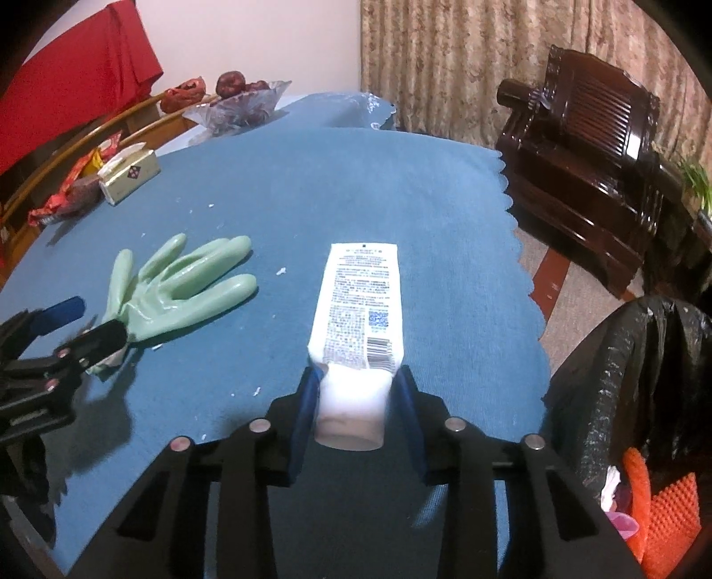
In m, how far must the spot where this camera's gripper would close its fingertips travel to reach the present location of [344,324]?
0.028

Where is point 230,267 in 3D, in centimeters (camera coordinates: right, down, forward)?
(-8.9, -2.6, 17.9)

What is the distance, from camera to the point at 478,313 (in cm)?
15.2

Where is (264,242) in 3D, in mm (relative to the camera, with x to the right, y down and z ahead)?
(-71, -47, 201)

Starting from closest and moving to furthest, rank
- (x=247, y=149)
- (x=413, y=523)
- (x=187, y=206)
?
(x=413, y=523), (x=187, y=206), (x=247, y=149)

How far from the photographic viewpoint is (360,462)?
0.343 feet

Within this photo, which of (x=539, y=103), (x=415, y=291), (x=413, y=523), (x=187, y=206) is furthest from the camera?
(x=539, y=103)

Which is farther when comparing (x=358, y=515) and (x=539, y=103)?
(x=539, y=103)

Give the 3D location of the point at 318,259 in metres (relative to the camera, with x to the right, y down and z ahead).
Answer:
(-0.026, -0.030, 0.185)

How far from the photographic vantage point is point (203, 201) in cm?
26.1

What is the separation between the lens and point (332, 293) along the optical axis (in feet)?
0.498

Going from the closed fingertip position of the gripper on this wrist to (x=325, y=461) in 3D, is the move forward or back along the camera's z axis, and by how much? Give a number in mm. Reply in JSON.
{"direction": "back", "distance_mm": 24}

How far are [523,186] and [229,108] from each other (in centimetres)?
107.4

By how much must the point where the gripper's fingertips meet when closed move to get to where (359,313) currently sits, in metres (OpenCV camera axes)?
(0.001, -0.031, 0.013)

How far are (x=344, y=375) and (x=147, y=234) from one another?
283 mm

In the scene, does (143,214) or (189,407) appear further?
(143,214)

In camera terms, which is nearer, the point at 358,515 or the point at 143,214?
the point at 358,515

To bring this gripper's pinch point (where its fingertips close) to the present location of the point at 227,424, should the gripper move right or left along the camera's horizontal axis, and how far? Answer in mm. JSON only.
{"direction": "left", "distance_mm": 65}

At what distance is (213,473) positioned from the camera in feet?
0.199

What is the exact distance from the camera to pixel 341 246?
0.600ft

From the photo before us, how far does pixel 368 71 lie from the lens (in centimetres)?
174.5

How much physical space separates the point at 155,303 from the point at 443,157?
0.322m

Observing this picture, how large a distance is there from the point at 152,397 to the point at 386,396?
135 millimetres

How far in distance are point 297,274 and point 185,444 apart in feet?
0.429

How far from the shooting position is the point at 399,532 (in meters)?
0.083

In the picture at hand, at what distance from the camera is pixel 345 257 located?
0.572 feet

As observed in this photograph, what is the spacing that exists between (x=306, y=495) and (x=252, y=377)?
6.6 centimetres
